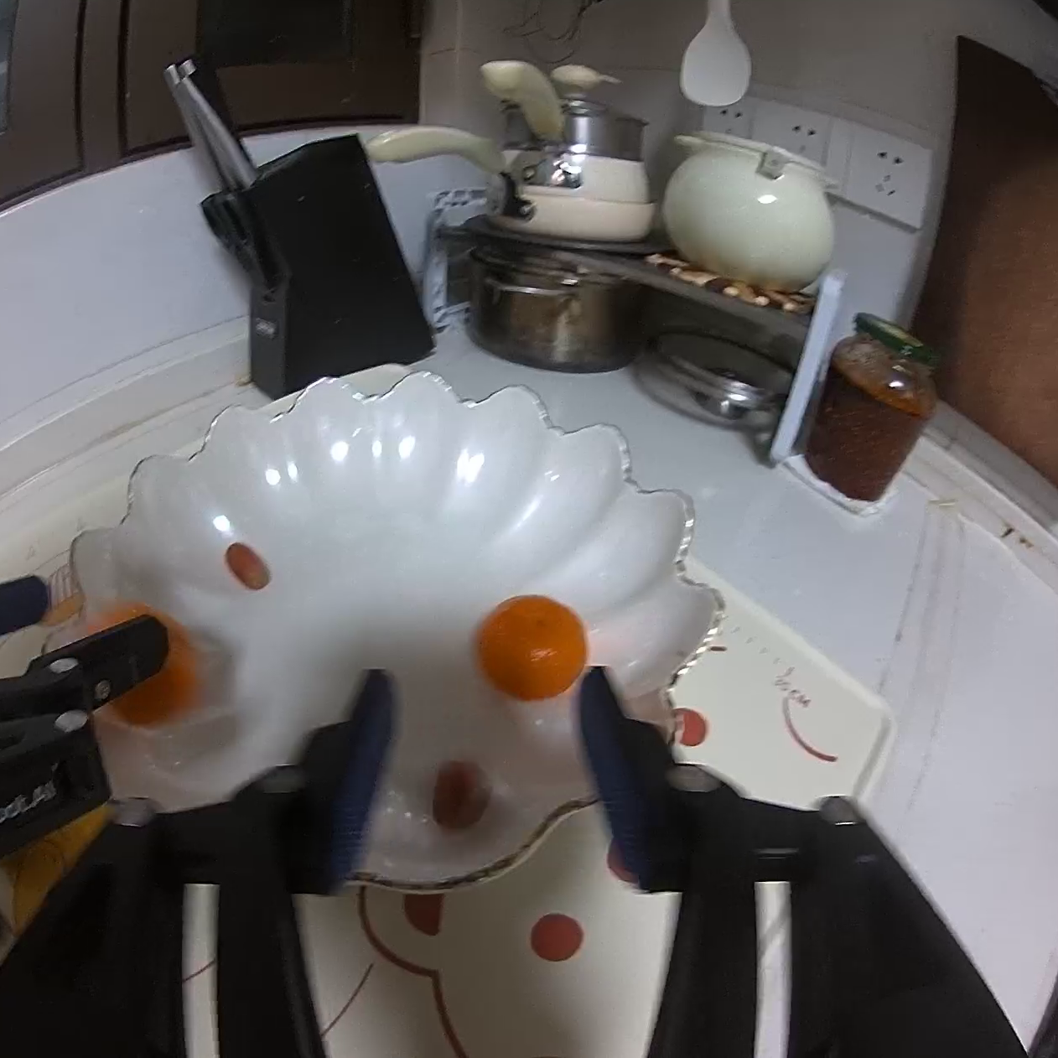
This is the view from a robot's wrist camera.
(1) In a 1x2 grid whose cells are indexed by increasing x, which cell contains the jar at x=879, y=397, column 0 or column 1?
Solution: column 1
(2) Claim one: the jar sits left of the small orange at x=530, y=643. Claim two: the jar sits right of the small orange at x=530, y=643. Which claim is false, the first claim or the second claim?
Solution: the first claim
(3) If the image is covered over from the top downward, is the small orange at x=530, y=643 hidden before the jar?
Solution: no
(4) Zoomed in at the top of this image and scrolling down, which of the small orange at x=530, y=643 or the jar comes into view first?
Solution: the jar
